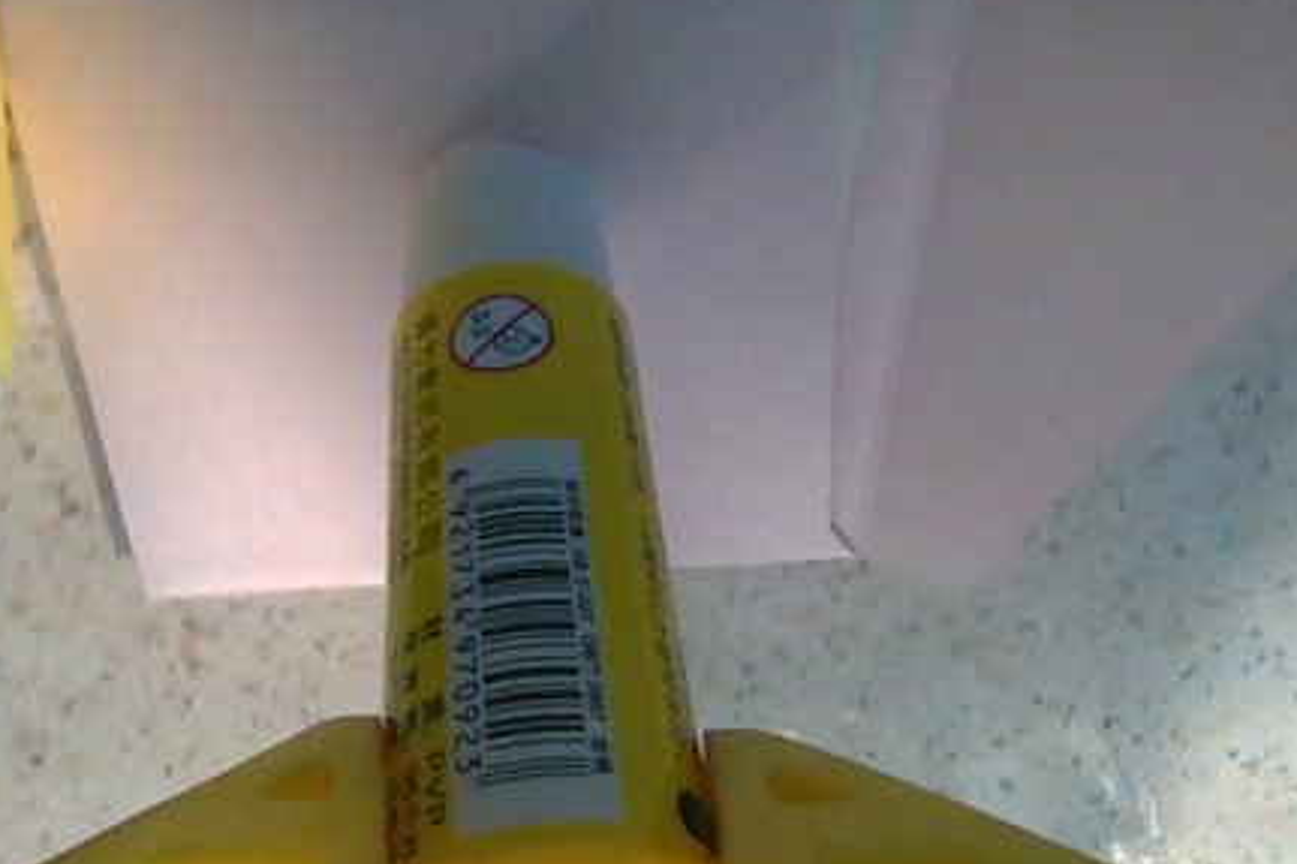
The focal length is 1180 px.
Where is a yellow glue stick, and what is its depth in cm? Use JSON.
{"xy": [552, 823], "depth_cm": 7.7}
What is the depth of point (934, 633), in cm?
19.9
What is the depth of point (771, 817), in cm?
7.5
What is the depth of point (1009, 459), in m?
0.178
